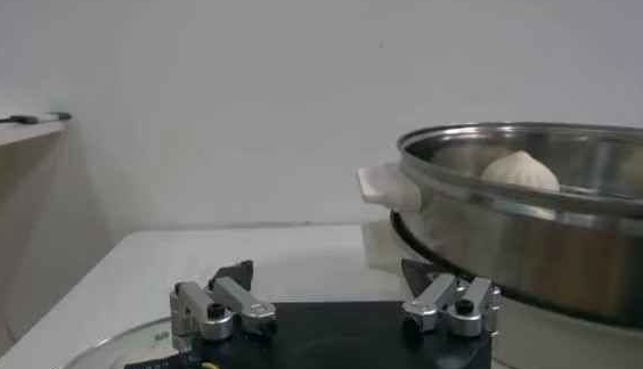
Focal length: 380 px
Input: Tell me the distance from the camera to the steamer located at (535,234). I need it in metres.
Output: Roughly 0.220 metres
Input: Report the depth value at the spot at pixel (225,344). I need it in metres.
Output: Roughly 0.145 metres
Input: Tell me the distance from the viewpoint to the spot at pixel (266,160). I need it in metres.
Output: Roughly 0.675 metres
